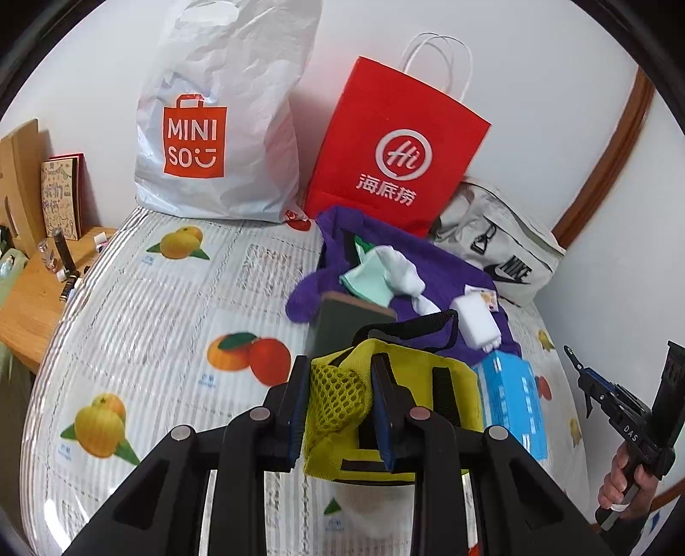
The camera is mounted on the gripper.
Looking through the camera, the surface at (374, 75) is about 9.7 inches away.
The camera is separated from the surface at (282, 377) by 9.5 inches.
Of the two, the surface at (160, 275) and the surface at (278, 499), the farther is the surface at (160, 275).
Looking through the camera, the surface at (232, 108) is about 7.9 inches away.
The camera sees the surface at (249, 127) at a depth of 8.7 inches.
